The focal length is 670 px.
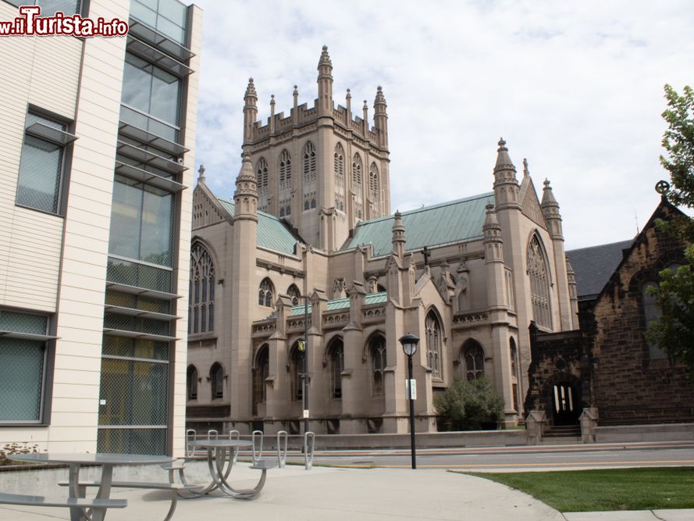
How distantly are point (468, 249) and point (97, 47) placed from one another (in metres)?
33.6

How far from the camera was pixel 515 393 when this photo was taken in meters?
42.1

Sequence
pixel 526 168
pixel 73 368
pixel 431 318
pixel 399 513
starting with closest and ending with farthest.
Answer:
pixel 399 513
pixel 73 368
pixel 431 318
pixel 526 168

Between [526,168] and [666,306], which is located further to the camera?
[526,168]

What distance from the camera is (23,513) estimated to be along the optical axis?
410 inches

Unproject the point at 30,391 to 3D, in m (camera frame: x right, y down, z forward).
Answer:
(-6.72, 2.79, 14.34)

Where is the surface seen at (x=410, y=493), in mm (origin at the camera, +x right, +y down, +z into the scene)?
(1132, 4164, 11959)

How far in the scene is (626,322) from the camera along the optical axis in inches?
1143

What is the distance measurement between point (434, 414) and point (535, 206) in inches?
811

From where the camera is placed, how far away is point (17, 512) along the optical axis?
1062 centimetres

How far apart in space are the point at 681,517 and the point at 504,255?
126 feet

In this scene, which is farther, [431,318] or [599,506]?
[431,318]

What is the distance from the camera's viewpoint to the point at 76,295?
15.4m

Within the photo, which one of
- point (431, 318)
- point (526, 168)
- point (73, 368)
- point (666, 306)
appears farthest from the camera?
point (526, 168)

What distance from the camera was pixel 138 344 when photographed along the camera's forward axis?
56.2 feet

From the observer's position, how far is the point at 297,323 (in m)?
43.8

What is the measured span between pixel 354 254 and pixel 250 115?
20352mm

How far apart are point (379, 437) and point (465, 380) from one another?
9.19 m

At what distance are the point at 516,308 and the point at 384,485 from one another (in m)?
32.8

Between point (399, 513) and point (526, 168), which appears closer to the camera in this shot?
point (399, 513)

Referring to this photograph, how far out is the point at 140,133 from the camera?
17877 mm

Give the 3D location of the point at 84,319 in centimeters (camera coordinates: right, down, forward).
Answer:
(-600, 134, 1541)

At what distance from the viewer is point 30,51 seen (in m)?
15.4
